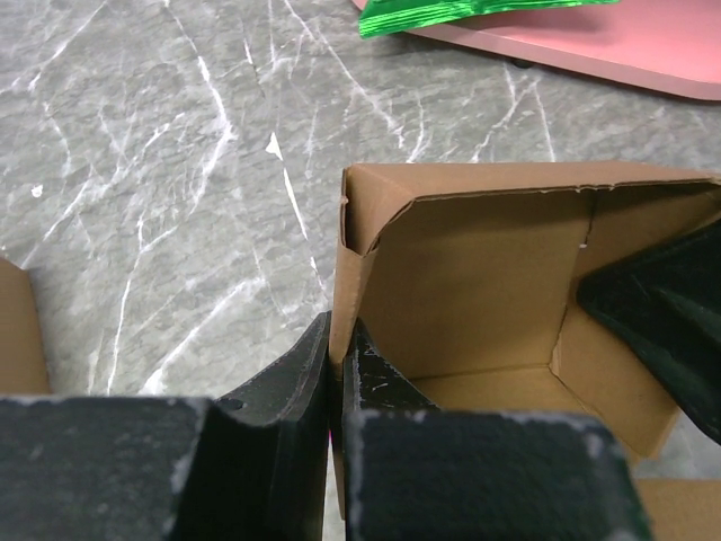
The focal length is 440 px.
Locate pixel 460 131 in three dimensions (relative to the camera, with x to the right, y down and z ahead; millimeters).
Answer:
(79, -111, 343)

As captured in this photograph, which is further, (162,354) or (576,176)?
(162,354)

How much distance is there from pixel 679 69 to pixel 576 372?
0.284 metres

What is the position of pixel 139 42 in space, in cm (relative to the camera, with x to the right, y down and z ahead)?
(-19.7, -20.7, 39.1)

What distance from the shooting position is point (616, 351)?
17.2 cm

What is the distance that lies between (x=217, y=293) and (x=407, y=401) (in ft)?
0.761

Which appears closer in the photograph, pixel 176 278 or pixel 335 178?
pixel 176 278

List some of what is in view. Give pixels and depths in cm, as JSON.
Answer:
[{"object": "paper box", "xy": [473, 282], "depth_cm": 18.5}]

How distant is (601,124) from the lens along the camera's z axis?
0.345m

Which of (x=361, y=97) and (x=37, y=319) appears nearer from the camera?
(x=37, y=319)

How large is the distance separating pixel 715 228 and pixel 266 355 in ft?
0.736

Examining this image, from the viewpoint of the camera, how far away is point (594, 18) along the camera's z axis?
13.97 inches

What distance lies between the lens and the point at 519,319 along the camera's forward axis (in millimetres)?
197

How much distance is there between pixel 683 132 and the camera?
0.341m

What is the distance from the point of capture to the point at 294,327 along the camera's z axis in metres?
0.277

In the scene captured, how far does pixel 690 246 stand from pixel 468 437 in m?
0.141

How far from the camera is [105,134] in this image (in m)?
0.346

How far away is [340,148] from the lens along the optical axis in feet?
1.106
